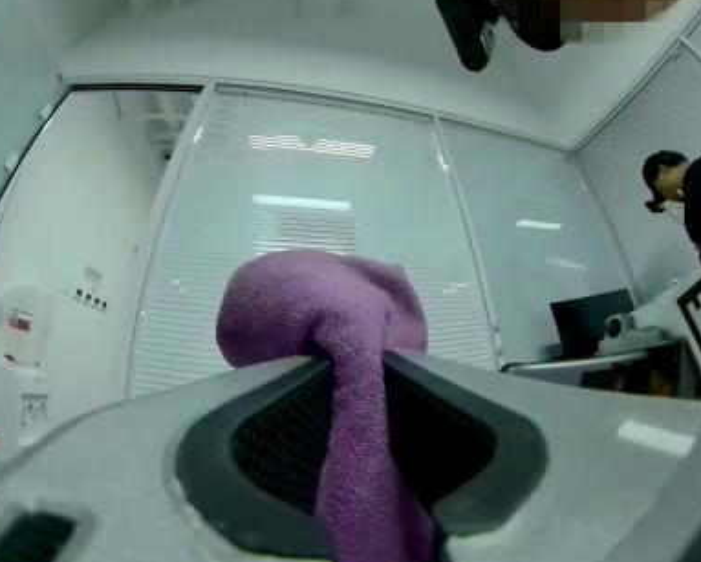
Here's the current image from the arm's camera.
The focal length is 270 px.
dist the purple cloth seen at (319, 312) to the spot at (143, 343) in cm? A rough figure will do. 92
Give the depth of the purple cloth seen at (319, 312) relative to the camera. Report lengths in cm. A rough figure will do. 12
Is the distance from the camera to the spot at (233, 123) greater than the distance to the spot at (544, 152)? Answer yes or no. No.
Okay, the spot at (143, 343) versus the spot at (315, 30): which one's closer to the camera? spot at (143, 343)
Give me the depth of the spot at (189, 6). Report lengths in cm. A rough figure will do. 128
